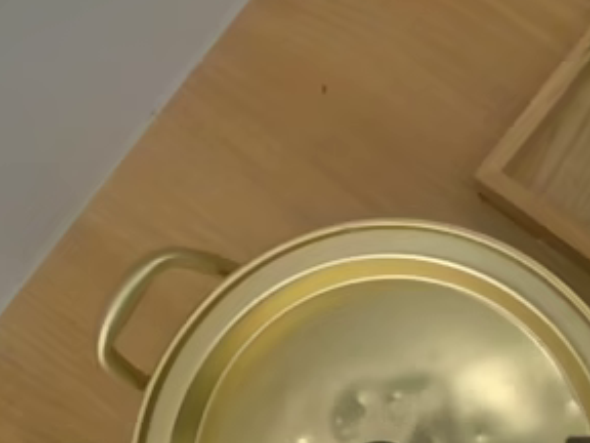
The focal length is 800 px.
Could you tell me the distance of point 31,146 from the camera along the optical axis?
0.35m

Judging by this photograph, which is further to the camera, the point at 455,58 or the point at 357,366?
the point at 455,58

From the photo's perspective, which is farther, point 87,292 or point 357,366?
point 87,292

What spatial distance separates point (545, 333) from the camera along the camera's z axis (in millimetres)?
241

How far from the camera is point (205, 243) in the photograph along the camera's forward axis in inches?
14.45

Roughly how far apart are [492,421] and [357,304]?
0.194 ft

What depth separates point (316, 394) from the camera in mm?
259

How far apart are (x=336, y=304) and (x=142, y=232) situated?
0.461ft

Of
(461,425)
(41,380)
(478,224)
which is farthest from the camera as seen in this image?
(41,380)

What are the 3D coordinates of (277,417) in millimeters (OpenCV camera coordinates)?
(-5, 64, 262)

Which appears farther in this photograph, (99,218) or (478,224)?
(99,218)

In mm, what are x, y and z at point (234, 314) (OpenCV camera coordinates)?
(-19, 31, 272)

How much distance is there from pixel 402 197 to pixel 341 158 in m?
0.03

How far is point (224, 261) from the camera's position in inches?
11.10

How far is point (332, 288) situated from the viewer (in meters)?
0.27

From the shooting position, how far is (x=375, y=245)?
0.859ft

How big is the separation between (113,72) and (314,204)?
3.94 inches

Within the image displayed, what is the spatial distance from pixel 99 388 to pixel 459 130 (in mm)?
195

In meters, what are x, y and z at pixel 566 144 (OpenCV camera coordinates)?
(0.110, -0.032, 0.315)

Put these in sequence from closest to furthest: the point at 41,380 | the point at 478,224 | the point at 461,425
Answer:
the point at 461,425, the point at 478,224, the point at 41,380

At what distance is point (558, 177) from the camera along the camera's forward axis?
0.31 metres

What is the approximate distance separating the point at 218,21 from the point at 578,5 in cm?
16.4

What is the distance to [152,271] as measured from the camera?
0.27m
